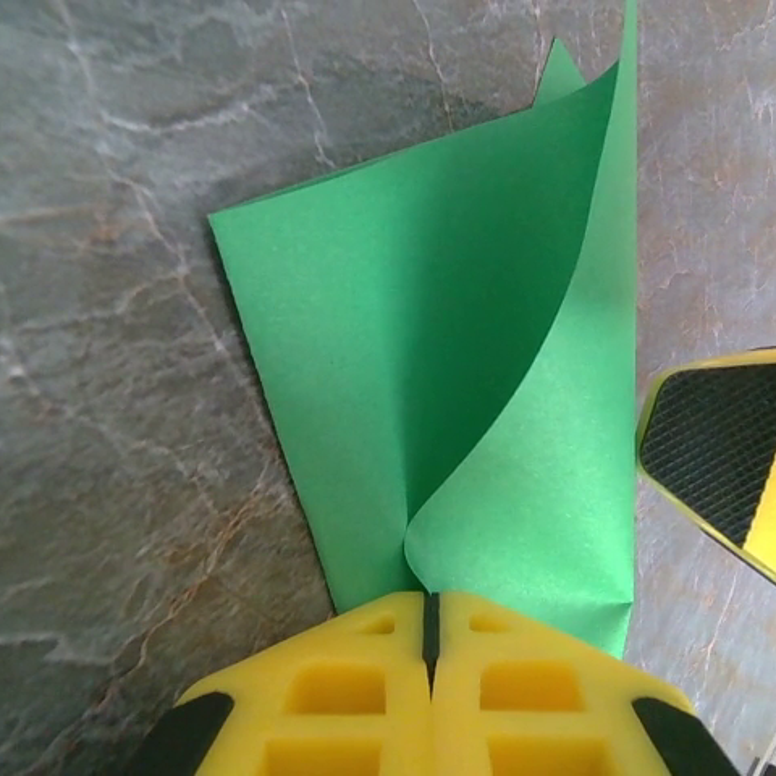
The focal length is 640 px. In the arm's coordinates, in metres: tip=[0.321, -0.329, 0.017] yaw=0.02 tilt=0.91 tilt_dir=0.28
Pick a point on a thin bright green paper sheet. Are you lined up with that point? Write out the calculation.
Thin bright green paper sheet: pixel (435, 295)
Where the gripper would land if lowered straight down: (407, 613)
Error right in the image ≈ 0.000 m
Error up in the image ≈ 0.048 m
Image right, in the arm's axes = (cos(yaw), sin(yaw)) = (cos(0.02), sin(0.02)) = (1.000, 0.020)
Image up, in the arm's axes = (-sin(yaw), cos(yaw)) = (-0.020, 1.000)
Move = error right × image right + error up × image up = 0.000 × (1.000, 0.020) + 0.048 × (-0.020, 1.000) = (-0.001, 0.048) m
Target = tip + move = (0.321, -0.329) + (-0.001, 0.048) = (0.320, -0.281) m
Length of the move = √((-0.001)² + 0.048²) = 0.048 m
Lined up (within 0.02 m)? 0.048 ≥ 0.02, so no
